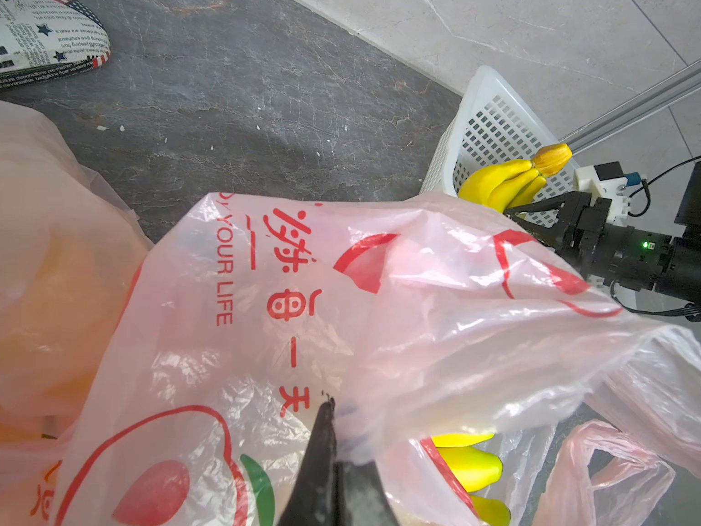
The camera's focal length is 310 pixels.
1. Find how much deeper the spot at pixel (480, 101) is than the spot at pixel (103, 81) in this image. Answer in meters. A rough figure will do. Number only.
0.17
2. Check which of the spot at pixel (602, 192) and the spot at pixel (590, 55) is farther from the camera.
spot at pixel (590, 55)
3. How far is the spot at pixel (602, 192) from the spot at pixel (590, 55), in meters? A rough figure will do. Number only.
0.36
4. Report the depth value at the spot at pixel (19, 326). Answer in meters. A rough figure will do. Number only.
0.11
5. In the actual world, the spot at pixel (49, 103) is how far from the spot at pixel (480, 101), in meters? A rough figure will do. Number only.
0.47
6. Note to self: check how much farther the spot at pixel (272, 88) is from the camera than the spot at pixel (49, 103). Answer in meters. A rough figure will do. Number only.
0.12
